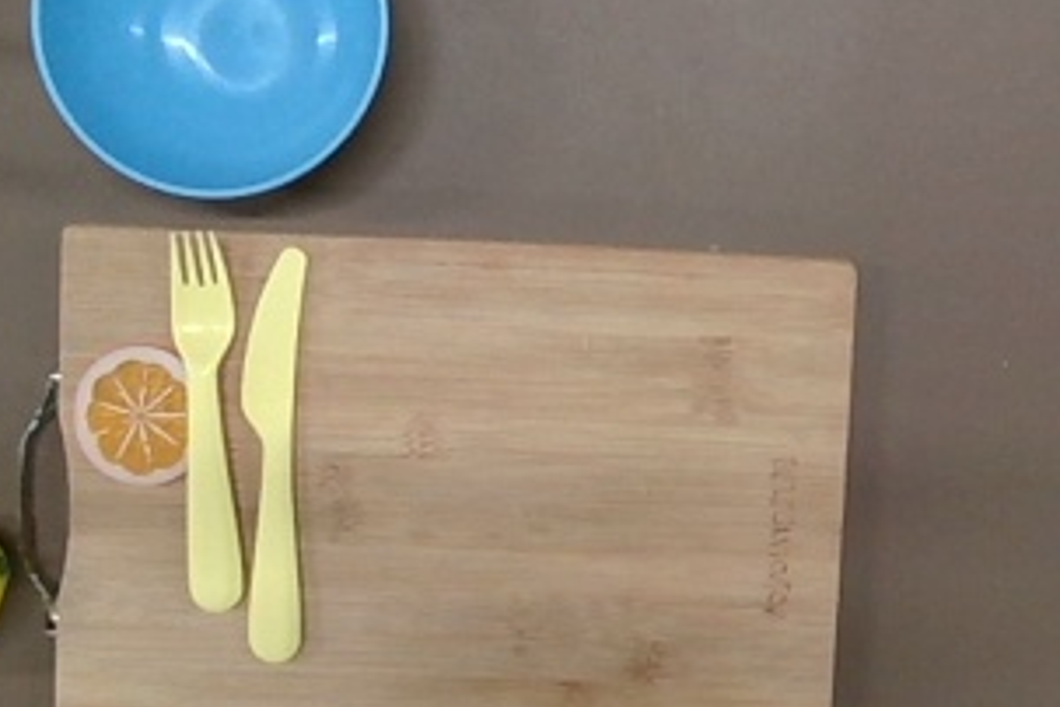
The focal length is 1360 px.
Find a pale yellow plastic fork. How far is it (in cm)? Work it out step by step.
Pixel: (204, 320)
Edge pixels: (199, 231), (214, 609)
Size in the image = √((214 - 199)² + (609 - 231)²) = 378 px
Physical size ≈ 15.7 cm
Depth = focal length · physical size / size in the image = 1360 · 15.7 / 378 = 56.5 cm
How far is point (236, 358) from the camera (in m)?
0.559
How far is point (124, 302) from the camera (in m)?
0.557
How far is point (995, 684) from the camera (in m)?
0.595
